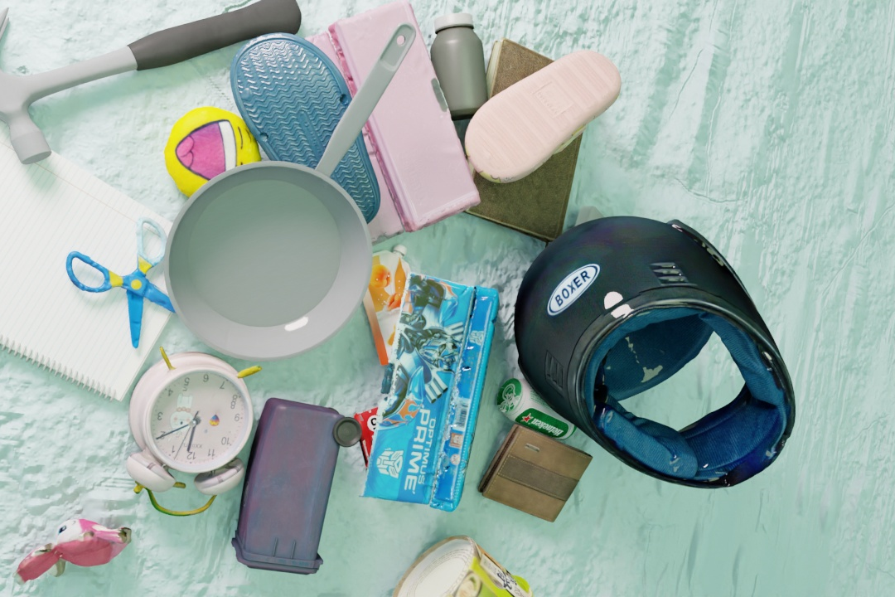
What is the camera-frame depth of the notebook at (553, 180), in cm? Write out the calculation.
Opposite edges: (541, 54), (516, 230)
True size parallel to the image plane ≈ 21.4 cm
Apparent size = sqrt((541 - 516)^2 + (230 - 54)^2) = 178 px
Focal length ≈ 760 px
Distance from the camera = focal length * true size / apparent size = 760 * 21.4 / 178 = 91.4 cm
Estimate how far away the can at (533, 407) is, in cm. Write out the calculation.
Opposite edges: (502, 383), (565, 439)
True size parallel to the image plane ≈ 10.2 cm
Apparent size = sqrt((565 - 502)^2 + (439 - 383)^2) = 84 px
Distance from the camera = focal length * true size / apparent size = 760 * 10.2 / 84 = 92.3 cm
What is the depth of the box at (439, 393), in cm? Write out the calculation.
Opposite edges: (453, 282), (409, 502)
True size parallel to the image plane ≈ 24.2 cm
Apparent size = sqrt((453 - 409)^2 + (502 - 282)^2) = 224 px
Distance from the camera = focal length * true size / apparent size = 760 * 24.2 / 224 = 82.1 cm
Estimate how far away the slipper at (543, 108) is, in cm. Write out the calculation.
Opposite edges: (471, 167), (609, 59)
True size parallel to the image plane ≈ 19.5 cm
Apparent size = sqrt((609 - 471)^2 + (167 - 59)^2) = 175 px
Distance from the camera = focal length * true size / apparent size = 760 * 19.5 / 175 = 84.7 cm
